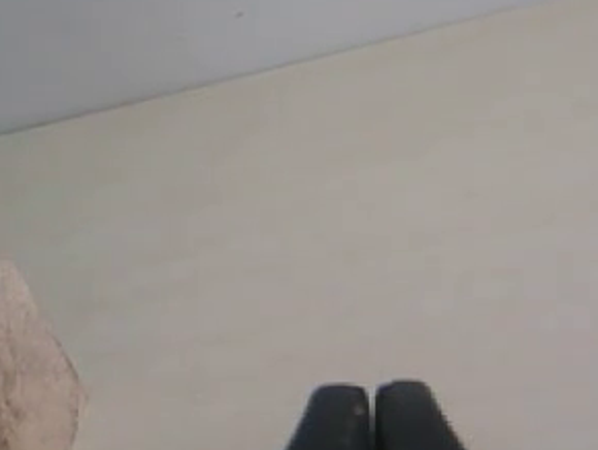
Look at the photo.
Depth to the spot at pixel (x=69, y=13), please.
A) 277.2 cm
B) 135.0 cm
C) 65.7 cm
C) 65.7 cm
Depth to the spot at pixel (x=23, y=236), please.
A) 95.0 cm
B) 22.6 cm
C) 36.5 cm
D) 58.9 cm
D) 58.9 cm
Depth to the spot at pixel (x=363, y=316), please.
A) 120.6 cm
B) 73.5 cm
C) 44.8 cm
C) 44.8 cm
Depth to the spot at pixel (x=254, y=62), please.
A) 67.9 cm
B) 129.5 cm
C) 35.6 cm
A) 67.9 cm
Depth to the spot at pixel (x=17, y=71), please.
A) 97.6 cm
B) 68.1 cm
B) 68.1 cm
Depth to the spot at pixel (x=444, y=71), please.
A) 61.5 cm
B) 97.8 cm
A) 61.5 cm
